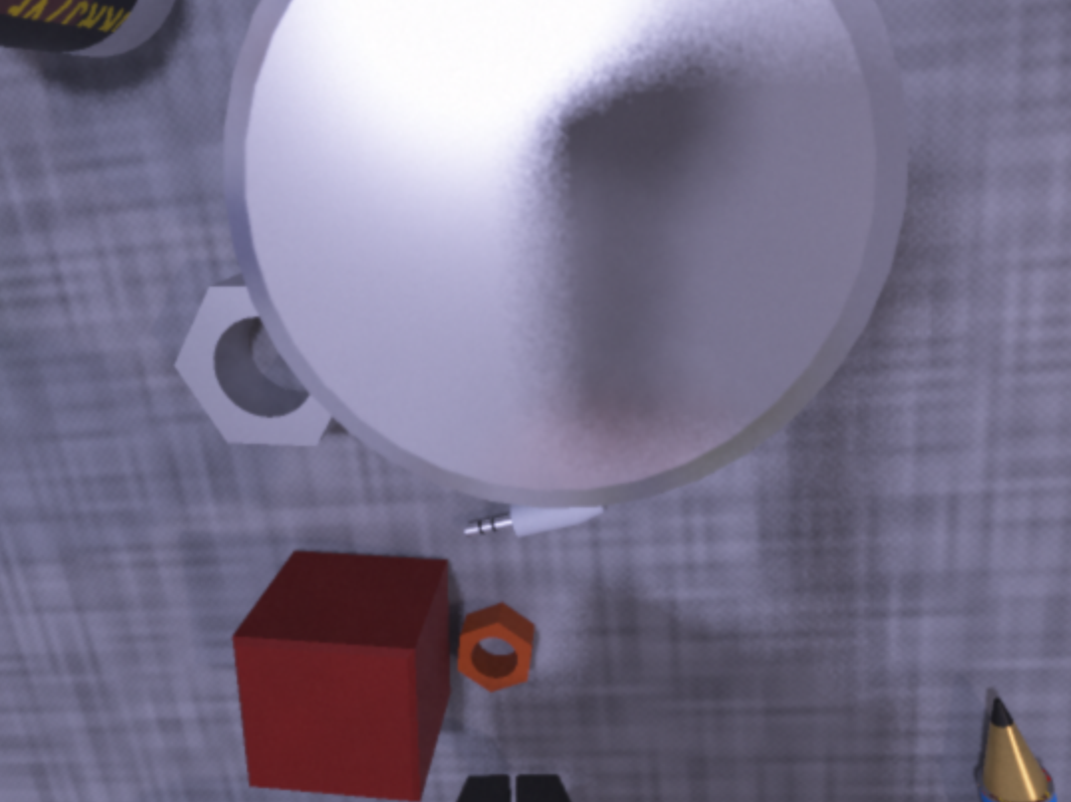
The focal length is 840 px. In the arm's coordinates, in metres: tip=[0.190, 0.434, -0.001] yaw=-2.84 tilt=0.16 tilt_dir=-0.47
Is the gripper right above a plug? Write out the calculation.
Plug: at (532, 520)
Going straight down, the gripper lands at: (553, 515)
Error right in the image ≈ -0.005 m
Error up in the image ≈ -0.002 m
Image right, in the arm's axes = (cos(yaw), sin(yaw)) = (cos(-2.84), sin(-2.84)) = (-0.955, -0.297)
Image up, in the arm's axes = (-sin(yaw), cos(yaw)) = (0.297, -0.955)
Move = error right · image right + error up · image up = -0.005 · (-0.955, -0.297) + (-0.002) · (0.297, -0.955) = (0.004, 0.003) m
Target = tip + move = (0.190, 0.434) + (0.004, 0.003) = (0.194, 0.437) m
Length of the move = √(0.004² + 0.003²) = 0.005 m
Lined up (within 0.02 m)? 0.005 < 0.02, so yes
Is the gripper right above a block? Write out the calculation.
Block: at (345, 675)
Going straight down, the gripper lands at: (553, 515)
Error right in the image ≈ -0.045 m
Error up in the image ≈ -0.026 m
Image right, in the arm's axes = (cos(yaw), sin(yaw)) = (cos(-2.84), sin(-2.84)) = (-0.955, -0.297)
Image up, in the arm's axes = (-sin(yaw), cos(yaw)) = (0.297, -0.955)
Move = error right · image right + error up · image up = -0.045 · (-0.955, -0.297) + (-0.026) · (0.297, -0.955) = (0.035, 0.038) m
Target = tip + move = (0.190, 0.434) + (0.035, 0.038) = (0.225, 0.472) m
Length of the move = √(0.035² + 0.038²) = 0.052 m
Lined up (within 0.02 m)? 0.052 ≥ 0.02, so no
